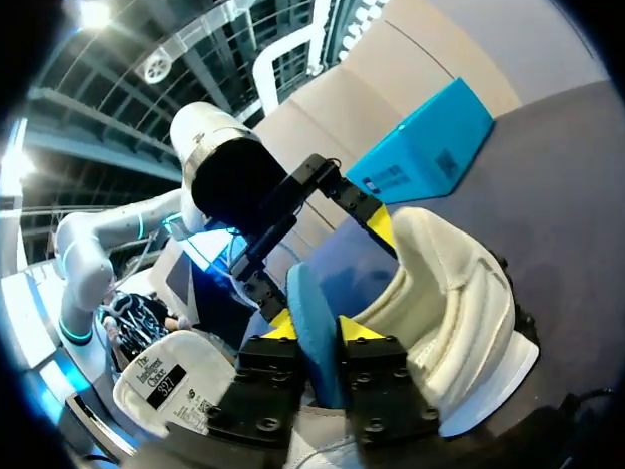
distance the surface at (271, 230) to the surface at (290, 355) (millimetres) = 124
the surface at (178, 353) camera depth (millimetres) = 96
line length the surface at (280, 80) to the surface at (178, 353) (millimetres) = 6130
closer: the surface at (305, 144) or the surface at (271, 230) = surface at (271, 230)
the surface at (414, 262) ↔ the surface at (348, 134) distance (millimetres) = 2118
